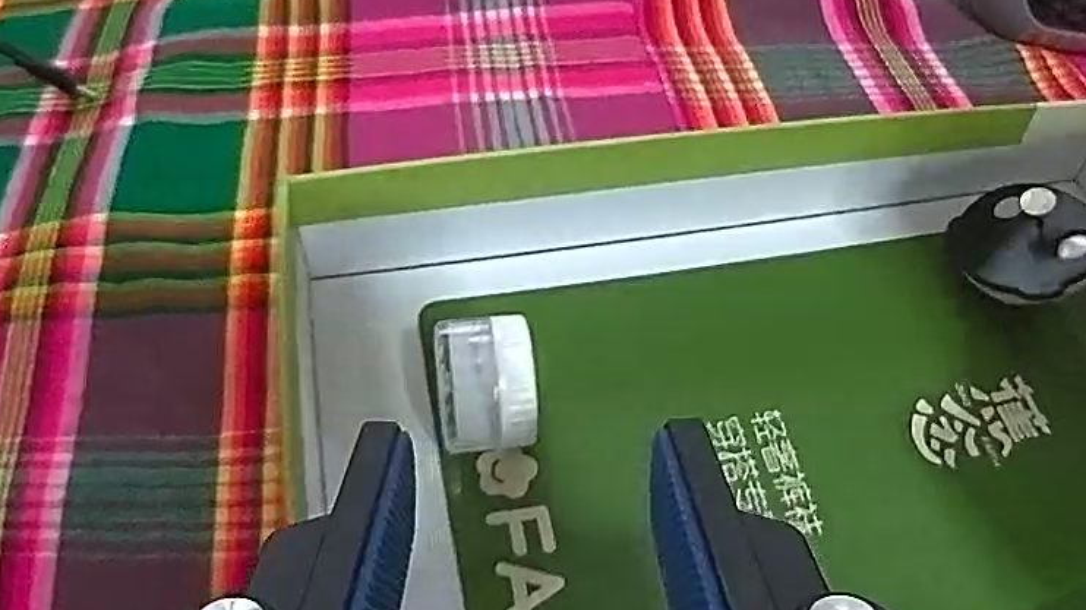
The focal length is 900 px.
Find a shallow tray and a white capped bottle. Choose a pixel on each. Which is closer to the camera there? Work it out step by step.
Shallow tray: pixel (321, 228), depth ≈ 20.3 cm
White capped bottle: pixel (483, 379), depth ≈ 17.1 cm
Depths: 17.1 < 20.3
Closer to the camera: white capped bottle
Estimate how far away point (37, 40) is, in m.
0.284
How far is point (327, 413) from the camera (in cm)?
19.0
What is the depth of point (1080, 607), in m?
0.159
